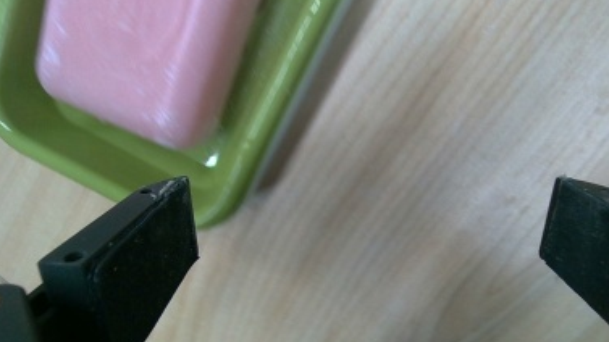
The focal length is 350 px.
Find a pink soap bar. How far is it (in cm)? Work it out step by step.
Pixel: (141, 47)
Edges: (37, 69), (235, 69)
Apparent size = 235 - 37 = 198 px
True size ≈ 6.0 cm
Distance = focal length * true size / apparent size = 350 * 6.0 / 198 = 10.6 cm
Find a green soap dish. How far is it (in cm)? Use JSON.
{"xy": [96, 154], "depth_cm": 13.0}
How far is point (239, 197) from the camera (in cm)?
11.9
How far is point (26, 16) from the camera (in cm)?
11.2
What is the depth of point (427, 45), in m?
0.132
